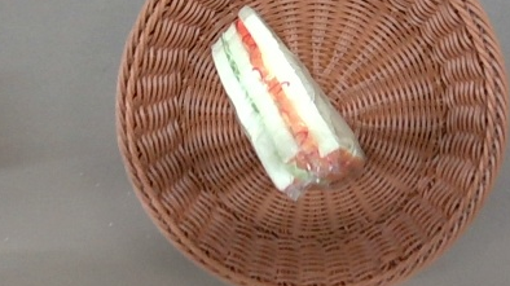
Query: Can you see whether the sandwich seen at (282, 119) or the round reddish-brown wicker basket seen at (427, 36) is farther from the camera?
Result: The round reddish-brown wicker basket
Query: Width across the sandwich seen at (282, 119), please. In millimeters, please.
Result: 55 millimeters
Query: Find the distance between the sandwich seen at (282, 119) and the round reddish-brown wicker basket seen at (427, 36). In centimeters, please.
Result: 15.2 centimeters
